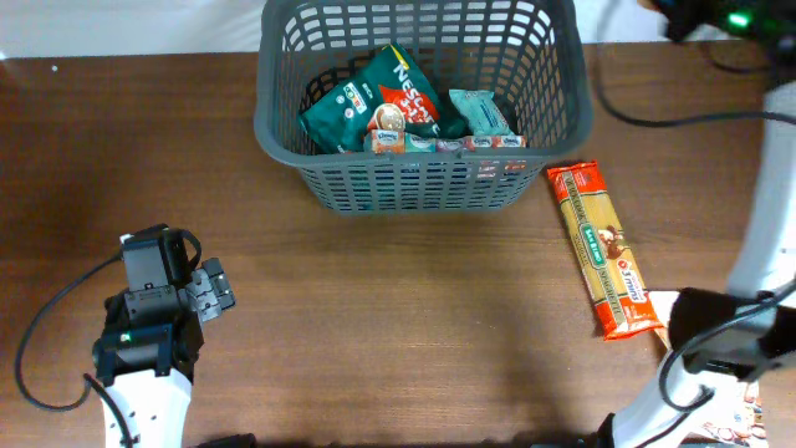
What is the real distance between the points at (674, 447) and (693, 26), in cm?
45.5
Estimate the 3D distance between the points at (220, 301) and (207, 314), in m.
0.03
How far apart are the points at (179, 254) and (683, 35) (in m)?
0.56
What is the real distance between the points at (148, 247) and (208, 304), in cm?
16.4
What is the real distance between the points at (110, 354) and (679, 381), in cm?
53.8
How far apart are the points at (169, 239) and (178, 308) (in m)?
0.07
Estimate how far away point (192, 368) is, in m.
0.54
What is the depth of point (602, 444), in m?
0.70
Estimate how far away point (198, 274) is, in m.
0.69
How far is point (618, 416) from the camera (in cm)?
69.0
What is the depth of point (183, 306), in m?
0.59
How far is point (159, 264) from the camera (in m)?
0.56
